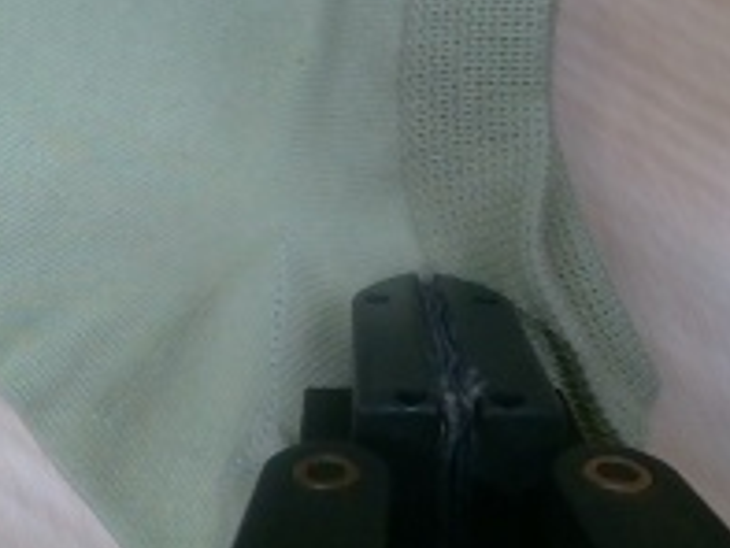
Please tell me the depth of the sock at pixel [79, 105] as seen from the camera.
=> 12.0cm.
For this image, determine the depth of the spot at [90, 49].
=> 12.1cm.
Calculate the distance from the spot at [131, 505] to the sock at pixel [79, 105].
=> 6.1cm.
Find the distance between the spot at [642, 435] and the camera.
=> 10.3cm.
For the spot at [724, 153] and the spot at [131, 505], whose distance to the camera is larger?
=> The spot at [724, 153].
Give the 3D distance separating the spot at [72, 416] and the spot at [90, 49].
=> 5.5cm.
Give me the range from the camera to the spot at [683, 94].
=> 11.9cm.
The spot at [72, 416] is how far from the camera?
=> 11.3cm.
